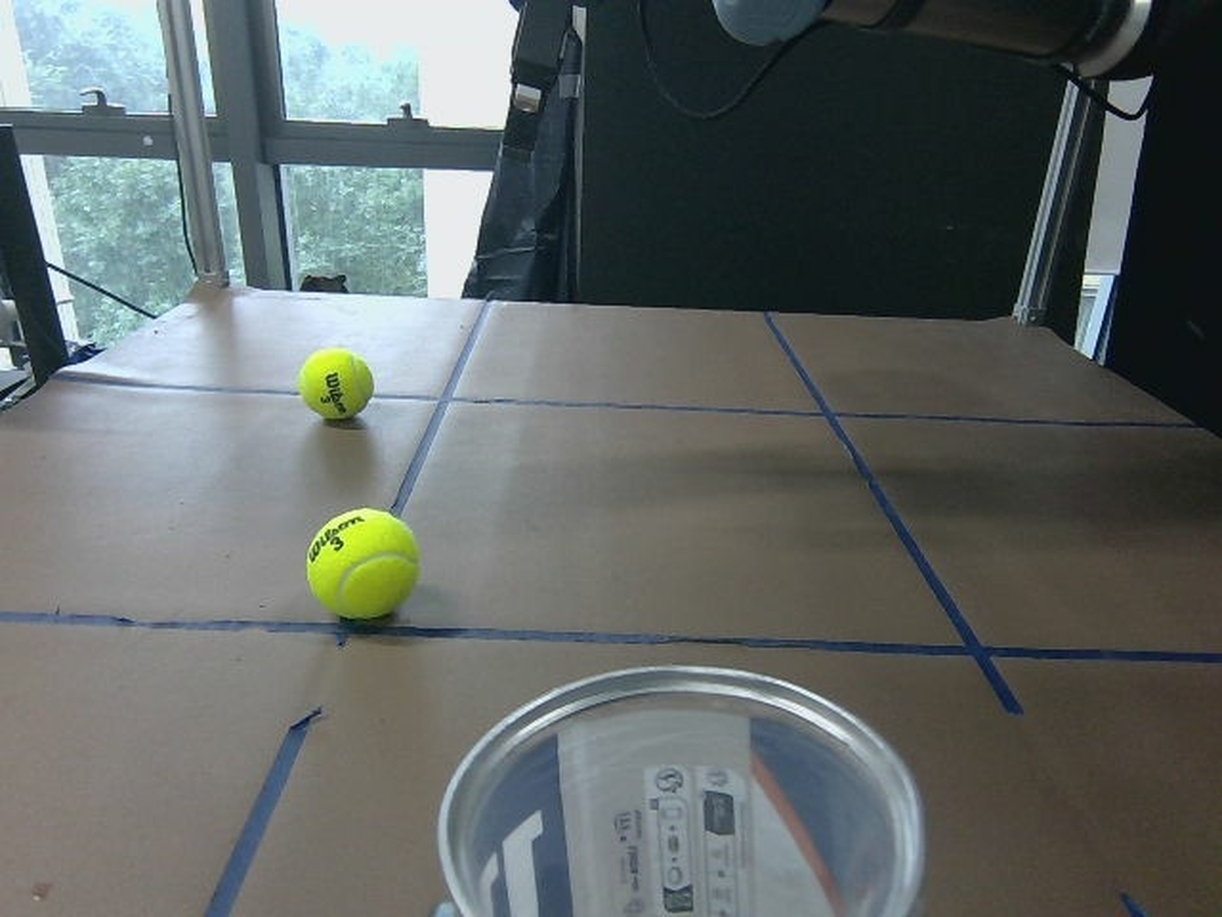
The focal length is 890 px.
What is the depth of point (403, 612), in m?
0.571
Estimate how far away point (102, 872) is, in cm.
38.3
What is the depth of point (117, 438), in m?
0.789
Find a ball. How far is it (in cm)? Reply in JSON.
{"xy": [363, 562], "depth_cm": 53.0}
